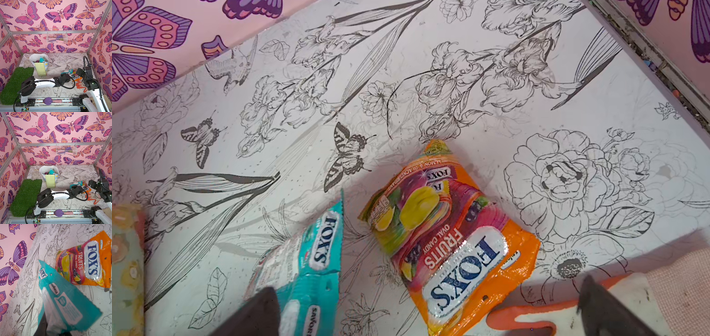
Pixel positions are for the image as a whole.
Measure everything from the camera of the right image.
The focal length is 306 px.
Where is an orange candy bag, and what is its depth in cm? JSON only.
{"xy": [454, 241], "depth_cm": 28.6}
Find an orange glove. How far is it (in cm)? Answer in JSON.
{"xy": [660, 316], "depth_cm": 24.1}
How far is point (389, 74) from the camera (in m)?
0.436
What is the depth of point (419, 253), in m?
0.298
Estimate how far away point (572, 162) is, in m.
0.325
